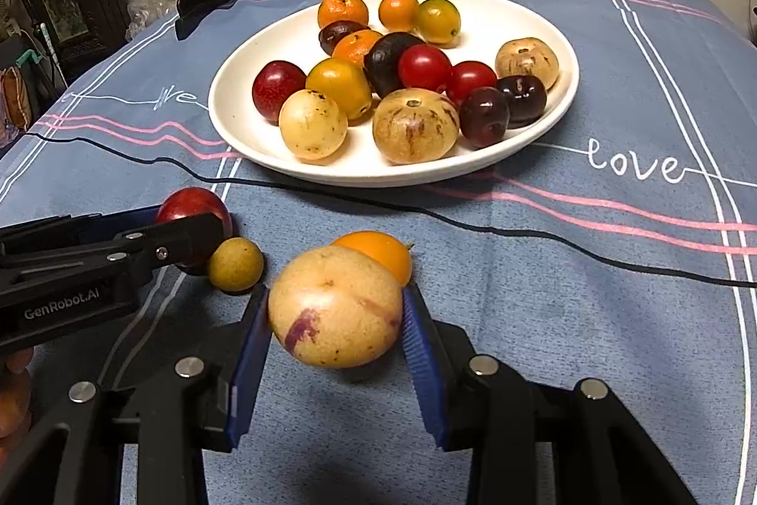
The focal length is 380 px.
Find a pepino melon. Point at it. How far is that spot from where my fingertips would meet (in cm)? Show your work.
Where the fingertips would meet: at (342, 302), depth ~ 12.9 cm
Pepino melon: at (335, 308), depth ~ 9.9 cm
Ahead = object depth - fingertip depth = 9.9 - 12.9 = -3.0 cm
Right of the fingertips ~ -0.2 cm
Down from the fingertips ~ -0.7 cm
Straight-line distance = sqrt(ahead**2 + right**2 + down**2) = sqrt((-3.0)**2 + (-0.2)**2 + (-0.7)**2) = 3.1 cm
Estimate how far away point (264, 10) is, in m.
0.430
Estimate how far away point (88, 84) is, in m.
0.409
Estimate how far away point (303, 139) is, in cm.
19.6
